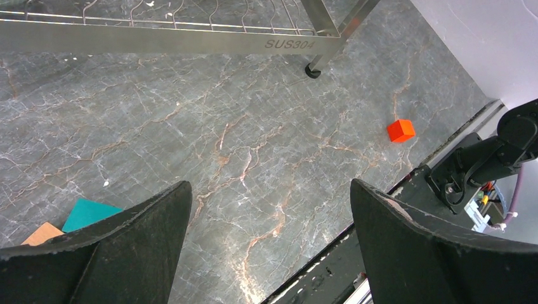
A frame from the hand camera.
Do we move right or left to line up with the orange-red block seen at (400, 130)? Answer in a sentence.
The orange-red block seen at (400, 130) is positioned to the gripper's right.
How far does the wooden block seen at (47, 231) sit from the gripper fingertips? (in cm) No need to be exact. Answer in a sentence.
Measured from the fingertips, the wooden block seen at (47, 231) is 16 centimetres away.
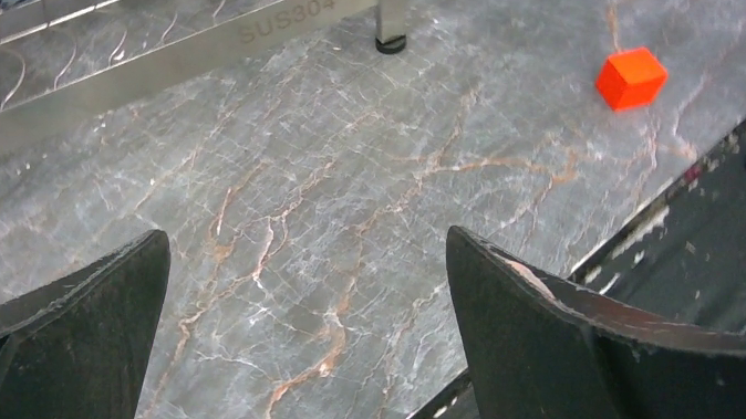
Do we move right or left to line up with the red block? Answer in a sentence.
The red block is positioned to the gripper's right.
